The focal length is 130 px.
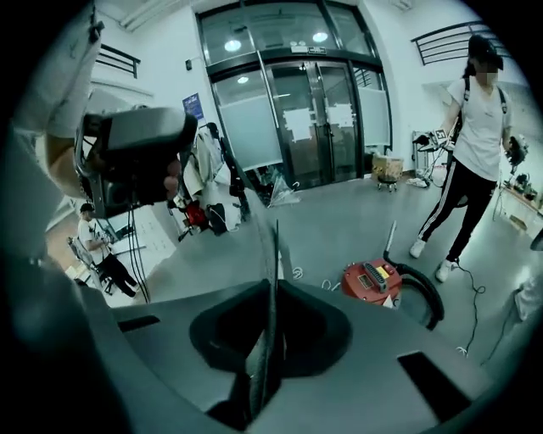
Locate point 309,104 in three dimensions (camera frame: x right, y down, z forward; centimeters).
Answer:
(63.8, -202.9, 182.6)

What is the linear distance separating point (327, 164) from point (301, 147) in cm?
66.4

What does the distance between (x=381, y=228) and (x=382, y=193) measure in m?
1.04

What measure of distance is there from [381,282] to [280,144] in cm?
240.9

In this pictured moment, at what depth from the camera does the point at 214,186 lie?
1786 millimetres

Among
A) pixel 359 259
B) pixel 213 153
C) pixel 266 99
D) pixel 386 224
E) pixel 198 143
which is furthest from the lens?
pixel 266 99

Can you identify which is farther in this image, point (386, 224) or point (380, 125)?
point (380, 125)

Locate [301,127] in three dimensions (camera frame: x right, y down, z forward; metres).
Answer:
(0.510, -1.644, 2.041)

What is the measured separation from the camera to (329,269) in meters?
1.00

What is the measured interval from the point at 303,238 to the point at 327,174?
1796 millimetres

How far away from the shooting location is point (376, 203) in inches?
64.37

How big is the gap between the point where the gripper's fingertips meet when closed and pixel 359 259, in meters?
1.20

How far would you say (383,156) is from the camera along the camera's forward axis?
2024 mm

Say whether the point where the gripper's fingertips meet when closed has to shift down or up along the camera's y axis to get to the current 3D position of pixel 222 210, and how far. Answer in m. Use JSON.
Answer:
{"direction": "up", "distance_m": 0.157}

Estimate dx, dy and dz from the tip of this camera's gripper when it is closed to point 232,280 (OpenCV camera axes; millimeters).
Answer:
(-389, 545, 1017)

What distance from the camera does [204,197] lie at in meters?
1.84

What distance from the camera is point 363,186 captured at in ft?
7.22

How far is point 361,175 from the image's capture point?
2528 millimetres

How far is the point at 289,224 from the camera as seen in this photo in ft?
5.56

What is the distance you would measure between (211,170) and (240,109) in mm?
1283

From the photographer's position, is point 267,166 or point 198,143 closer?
point 198,143

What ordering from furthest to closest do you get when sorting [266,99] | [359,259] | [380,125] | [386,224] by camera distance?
[380,125]
[266,99]
[386,224]
[359,259]

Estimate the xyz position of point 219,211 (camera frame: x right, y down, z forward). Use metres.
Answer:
(-0.803, -0.089, 1.816)

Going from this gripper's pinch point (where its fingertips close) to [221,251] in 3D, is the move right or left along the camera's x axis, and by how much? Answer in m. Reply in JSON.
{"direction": "left", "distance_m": 0.647}

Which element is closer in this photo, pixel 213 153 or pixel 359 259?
pixel 359 259

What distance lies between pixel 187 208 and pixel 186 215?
0.555 ft

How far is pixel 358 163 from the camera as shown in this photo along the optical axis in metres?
2.42
